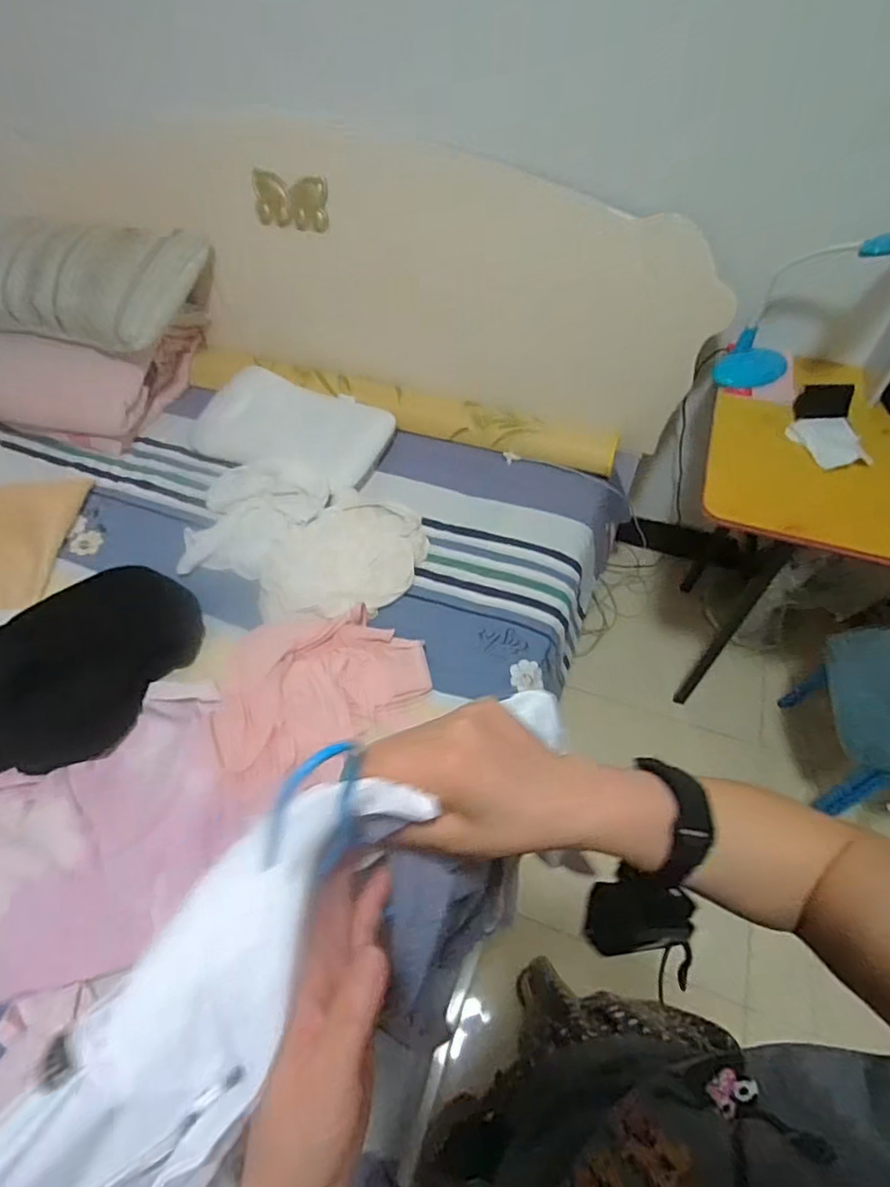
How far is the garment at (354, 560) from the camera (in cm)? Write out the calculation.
Endpoints: (265, 559), (425, 559)
Real size ≈ 33.9 cm
Apparent size = 425 - 265 = 160 px
Focal length ≈ 580 px
Depth = focal length · real size / apparent size = 580 · 33.9 / 160 = 122.9 cm
